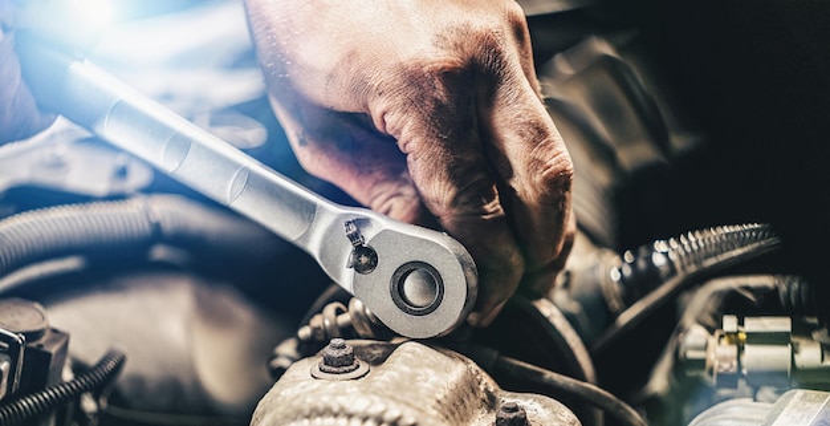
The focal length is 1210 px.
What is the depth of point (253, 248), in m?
0.490
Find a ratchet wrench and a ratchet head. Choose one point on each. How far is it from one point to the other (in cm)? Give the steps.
Ratchet wrench: at (269, 198), depth ~ 42.1 cm
Ratchet head: at (416, 280), depth ~ 40.7 cm
Gap in the image plane ~ 5.8 cm
Depth gap = 42.1 - 40.7 = 1.4 cm
Distance = sqrt(gap in the image plane**2 + depth gap**2) = sqrt(5.8**2 + 1.4**2) = 6.0 cm
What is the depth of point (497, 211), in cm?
43.3
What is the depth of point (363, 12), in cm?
43.0
